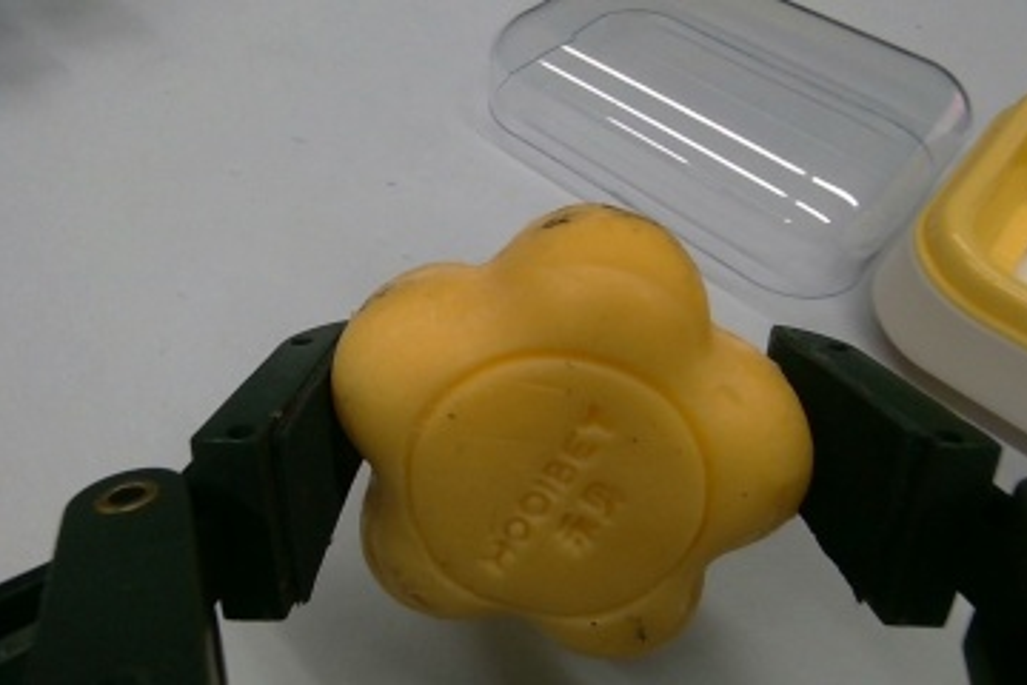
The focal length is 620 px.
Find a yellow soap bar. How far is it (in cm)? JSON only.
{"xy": [577, 429], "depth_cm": 7.0}
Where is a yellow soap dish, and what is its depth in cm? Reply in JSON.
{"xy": [994, 286], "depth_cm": 12.3}
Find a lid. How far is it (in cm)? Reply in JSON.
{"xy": [728, 112], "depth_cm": 20.7}
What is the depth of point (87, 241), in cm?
16.9
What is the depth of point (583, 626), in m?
0.08
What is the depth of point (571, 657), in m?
0.12
